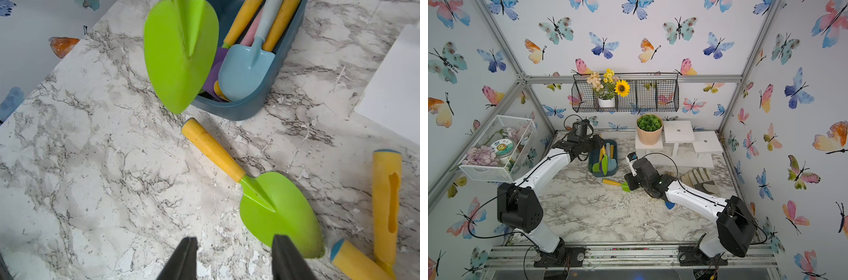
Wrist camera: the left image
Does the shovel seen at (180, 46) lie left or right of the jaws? Left for the shovel seen at (180, 46).
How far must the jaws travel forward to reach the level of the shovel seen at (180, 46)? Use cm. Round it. I'd say 13 centimetres.
